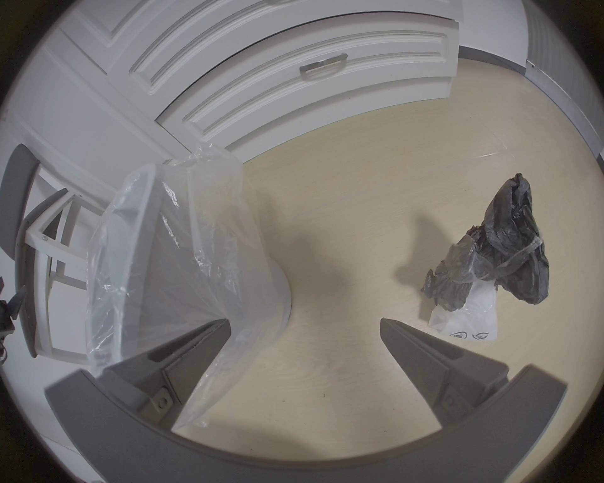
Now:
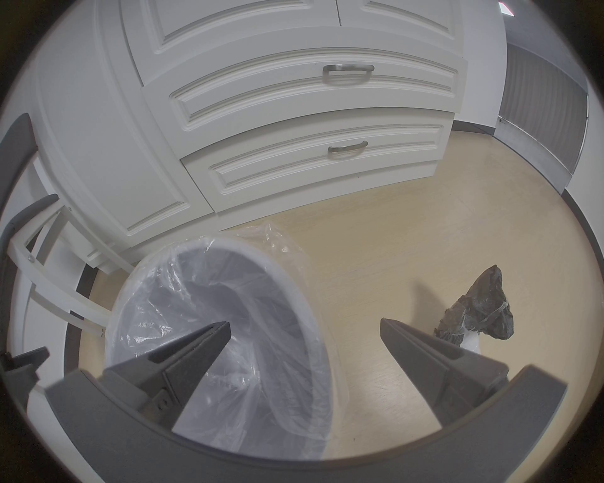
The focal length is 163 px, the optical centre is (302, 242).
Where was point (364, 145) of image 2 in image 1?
[343, 57]
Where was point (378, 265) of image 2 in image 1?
[371, 192]
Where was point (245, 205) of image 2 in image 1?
[229, 148]
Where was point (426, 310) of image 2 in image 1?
[429, 249]
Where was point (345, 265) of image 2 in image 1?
[330, 194]
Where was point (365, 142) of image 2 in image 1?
[345, 54]
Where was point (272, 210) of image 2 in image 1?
[259, 149]
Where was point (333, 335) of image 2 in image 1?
[311, 271]
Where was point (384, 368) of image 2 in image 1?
[366, 315]
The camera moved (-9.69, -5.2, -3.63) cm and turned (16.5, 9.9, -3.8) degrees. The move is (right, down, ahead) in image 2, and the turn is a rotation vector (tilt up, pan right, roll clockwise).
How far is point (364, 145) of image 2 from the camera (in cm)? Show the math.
Match in image 1: (343, 57)
Lens distortion: too large to triangulate
Estimated depth ≈ 37.1 cm
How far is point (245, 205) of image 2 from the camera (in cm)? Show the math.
Match in image 1: (229, 148)
Lens distortion: too large to triangulate
Estimated depth ≈ 45.7 cm
